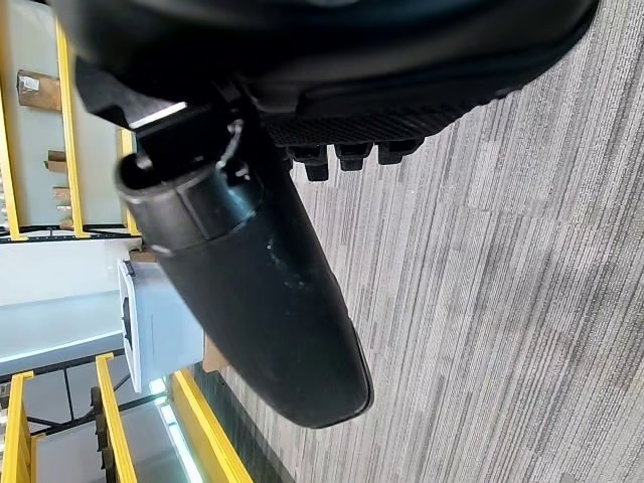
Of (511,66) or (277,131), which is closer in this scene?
(511,66)

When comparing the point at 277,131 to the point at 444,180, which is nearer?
the point at 277,131

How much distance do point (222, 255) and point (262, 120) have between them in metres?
0.030

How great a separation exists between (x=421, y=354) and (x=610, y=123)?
1.807 ft

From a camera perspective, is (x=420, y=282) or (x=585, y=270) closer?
(x=585, y=270)

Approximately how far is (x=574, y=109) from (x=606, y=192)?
0.140 metres

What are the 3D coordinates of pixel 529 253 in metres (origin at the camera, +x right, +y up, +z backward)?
(0.369, -0.006, -0.536)

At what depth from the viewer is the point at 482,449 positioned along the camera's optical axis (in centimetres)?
62.5

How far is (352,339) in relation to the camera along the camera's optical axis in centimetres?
9.5

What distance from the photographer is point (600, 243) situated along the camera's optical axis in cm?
46.6

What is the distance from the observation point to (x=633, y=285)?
0.439m

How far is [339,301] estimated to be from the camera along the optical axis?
9.0 cm

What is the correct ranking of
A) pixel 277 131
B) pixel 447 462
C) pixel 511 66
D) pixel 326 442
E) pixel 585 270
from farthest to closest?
pixel 326 442, pixel 447 462, pixel 585 270, pixel 277 131, pixel 511 66

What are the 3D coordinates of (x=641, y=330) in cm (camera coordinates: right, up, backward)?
(46.6, -11.7, -43.4)

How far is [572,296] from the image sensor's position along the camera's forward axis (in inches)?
19.52

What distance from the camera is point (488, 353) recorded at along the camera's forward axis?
60.4 centimetres

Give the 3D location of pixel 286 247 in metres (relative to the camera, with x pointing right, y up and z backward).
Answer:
(-0.008, 0.001, -0.071)

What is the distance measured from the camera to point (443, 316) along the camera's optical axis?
0.674 metres

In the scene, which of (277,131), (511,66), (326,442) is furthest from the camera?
(326,442)

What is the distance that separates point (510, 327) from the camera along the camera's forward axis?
0.569 m

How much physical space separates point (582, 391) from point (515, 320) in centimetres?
13.9

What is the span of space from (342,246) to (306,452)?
0.822 m

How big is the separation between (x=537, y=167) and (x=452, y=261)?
22.5 cm
